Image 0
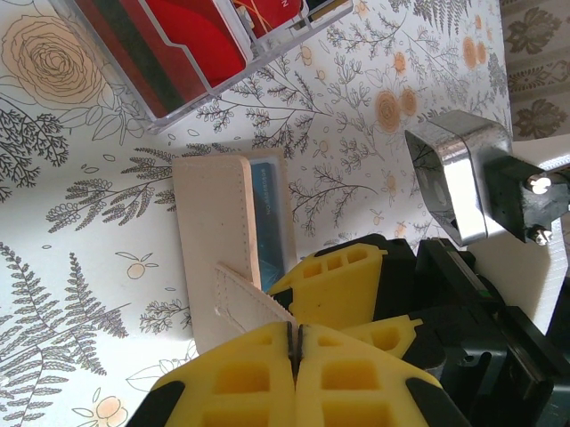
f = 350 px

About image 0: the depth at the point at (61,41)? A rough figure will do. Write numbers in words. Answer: six inches
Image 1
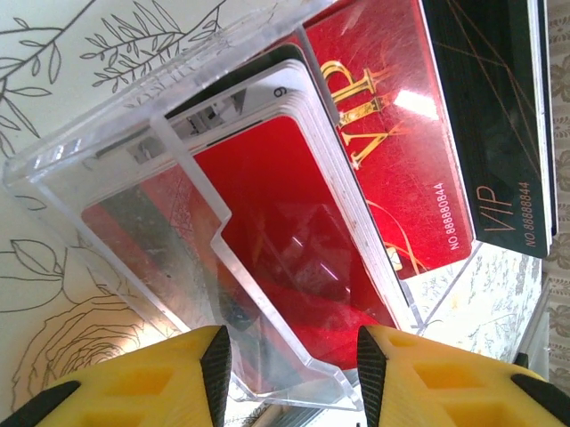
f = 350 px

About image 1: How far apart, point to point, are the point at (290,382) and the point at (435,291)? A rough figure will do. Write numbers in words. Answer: seven inches
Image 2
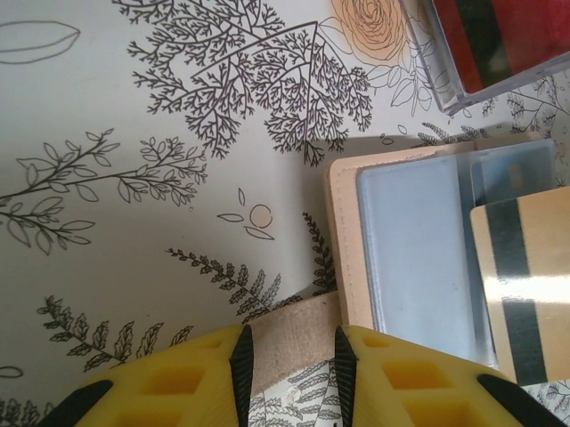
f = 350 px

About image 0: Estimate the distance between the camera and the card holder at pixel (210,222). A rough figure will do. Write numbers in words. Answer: six inches
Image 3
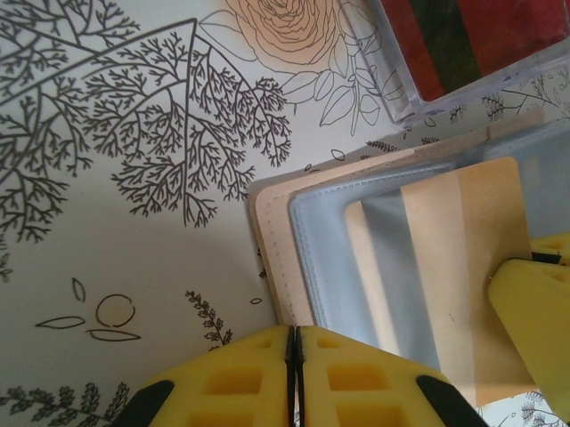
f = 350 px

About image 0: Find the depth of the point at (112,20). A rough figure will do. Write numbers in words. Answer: six inches
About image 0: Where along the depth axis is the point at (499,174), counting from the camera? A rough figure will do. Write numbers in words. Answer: four inches
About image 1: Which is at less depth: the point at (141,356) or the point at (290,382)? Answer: the point at (141,356)
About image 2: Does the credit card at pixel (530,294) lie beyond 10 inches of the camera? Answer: nope
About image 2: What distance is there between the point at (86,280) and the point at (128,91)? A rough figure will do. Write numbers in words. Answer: two inches
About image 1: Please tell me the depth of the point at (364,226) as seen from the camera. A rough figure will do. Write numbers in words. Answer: three inches
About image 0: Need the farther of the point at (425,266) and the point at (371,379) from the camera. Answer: the point at (425,266)
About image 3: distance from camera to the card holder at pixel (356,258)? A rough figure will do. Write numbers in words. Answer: four inches
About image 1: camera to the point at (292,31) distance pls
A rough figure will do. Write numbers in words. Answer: three inches
